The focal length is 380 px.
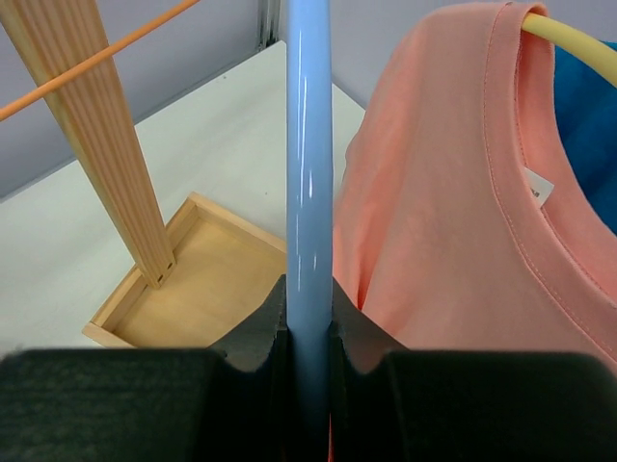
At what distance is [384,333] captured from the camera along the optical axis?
8.8 cm

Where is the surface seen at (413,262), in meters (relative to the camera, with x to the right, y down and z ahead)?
(0.078, 0.021, 0.292)

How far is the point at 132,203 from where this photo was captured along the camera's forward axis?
0.357 metres

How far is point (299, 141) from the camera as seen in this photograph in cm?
8.9

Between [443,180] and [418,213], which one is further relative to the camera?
[418,213]

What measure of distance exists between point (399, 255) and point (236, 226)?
31.5 cm

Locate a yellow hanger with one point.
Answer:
(578, 43)

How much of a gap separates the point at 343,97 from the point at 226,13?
0.264 meters

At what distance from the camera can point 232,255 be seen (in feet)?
1.907

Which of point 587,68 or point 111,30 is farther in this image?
point 111,30

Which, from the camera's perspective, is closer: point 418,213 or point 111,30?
point 418,213

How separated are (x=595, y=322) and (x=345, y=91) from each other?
2.308ft

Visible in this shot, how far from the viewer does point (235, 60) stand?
798 millimetres

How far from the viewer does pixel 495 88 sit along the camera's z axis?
7.63 inches

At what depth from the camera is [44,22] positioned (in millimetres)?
189

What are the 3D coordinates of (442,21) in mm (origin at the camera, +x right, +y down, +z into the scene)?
(83, -135, 236)

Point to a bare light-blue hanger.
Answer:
(308, 144)

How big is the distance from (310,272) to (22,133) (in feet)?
2.104

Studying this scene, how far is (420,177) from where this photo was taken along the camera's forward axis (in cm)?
26.7
